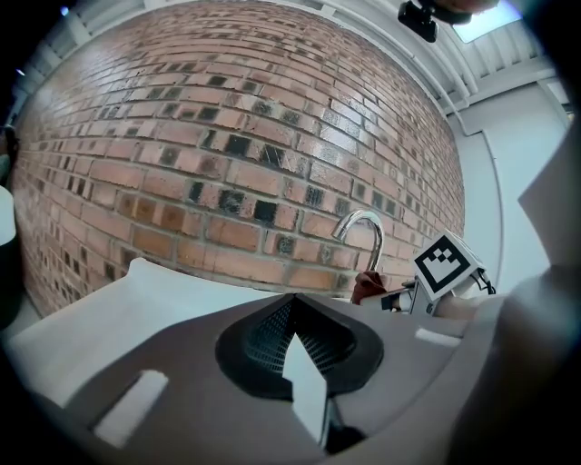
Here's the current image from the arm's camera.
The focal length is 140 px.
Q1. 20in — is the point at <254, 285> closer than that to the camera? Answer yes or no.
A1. Yes.

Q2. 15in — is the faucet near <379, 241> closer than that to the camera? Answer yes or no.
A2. Yes.

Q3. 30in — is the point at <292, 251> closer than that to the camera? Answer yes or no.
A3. Yes.

